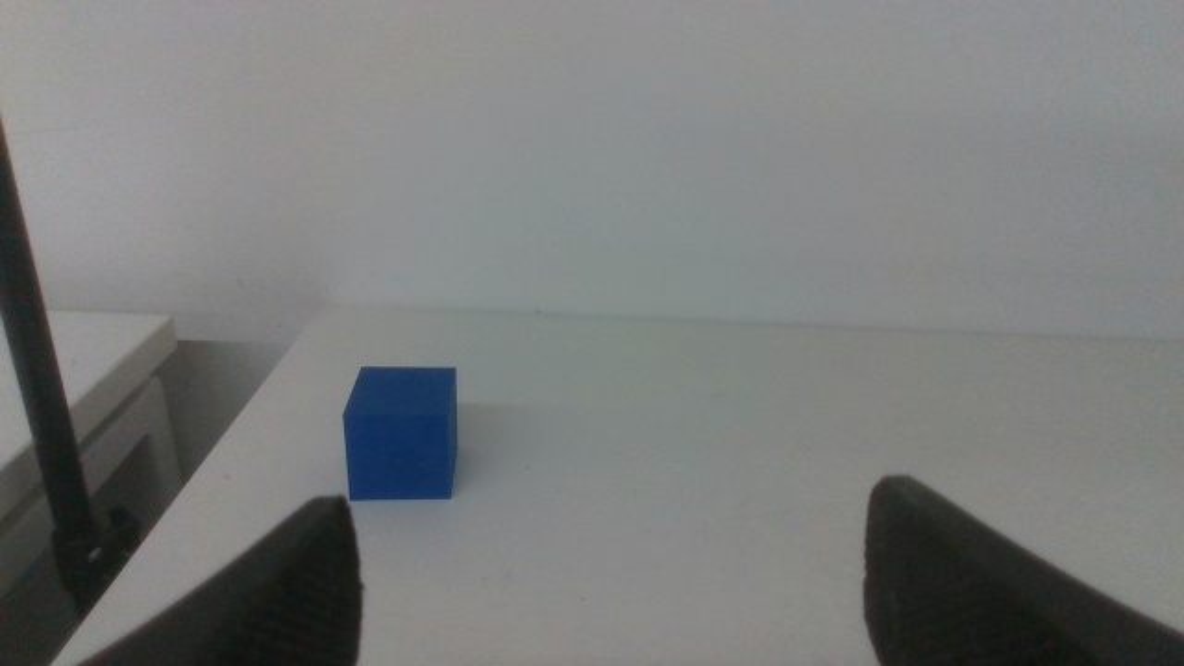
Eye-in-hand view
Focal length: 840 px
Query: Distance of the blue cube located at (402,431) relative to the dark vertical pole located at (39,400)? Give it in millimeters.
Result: ~197mm
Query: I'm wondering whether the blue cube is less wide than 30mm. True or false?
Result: false
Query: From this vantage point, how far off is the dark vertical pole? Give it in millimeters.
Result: ~441mm
